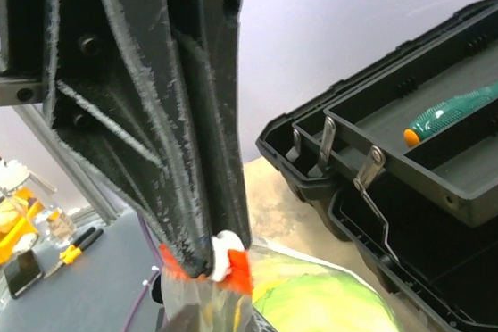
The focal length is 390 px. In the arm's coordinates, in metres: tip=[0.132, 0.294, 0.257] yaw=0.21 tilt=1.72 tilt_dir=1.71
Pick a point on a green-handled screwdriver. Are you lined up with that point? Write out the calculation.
Green-handled screwdriver: at (463, 104)
Spot straight below the gripper: (216, 298)
Gap right in the picture ≈ 0.157 m
Gap up in the picture ≈ 0.139 m
Picture right, in the arm's axes = (cos(yaw), sin(yaw)) = (cos(0.21), sin(0.21)) = (0.978, 0.208)
Picture up, in the arm's axes = (-sin(yaw), cos(yaw)) = (-0.208, 0.978)
Move = gap right × picture right + gap up × picture up = 0.157 × (0.978, 0.208) + 0.139 × (-0.208, 0.978) = (0.125, 0.169) m
Target = tip + move = (0.132, 0.294) + (0.125, 0.169) = (0.257, 0.463) m
Length of the move = √(0.125² + 0.169²) = 0.210 m
Lined up (within 0.02 m)? 0.210 ≥ 0.02, so no
